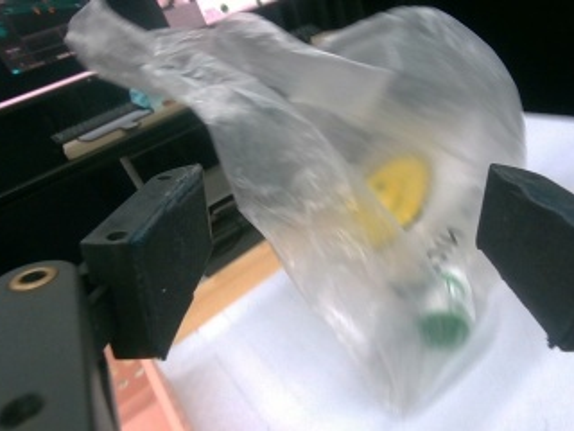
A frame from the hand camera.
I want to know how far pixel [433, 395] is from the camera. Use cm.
25.9 centimeters from the camera.

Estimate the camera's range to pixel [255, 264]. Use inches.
Somewhere near 19.3 inches.

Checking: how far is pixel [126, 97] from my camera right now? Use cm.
About 148.4 centimeters.

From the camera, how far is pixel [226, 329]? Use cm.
It's about 39.2 centimeters away.

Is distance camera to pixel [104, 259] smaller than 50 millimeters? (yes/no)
no

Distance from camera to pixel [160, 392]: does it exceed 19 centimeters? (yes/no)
yes

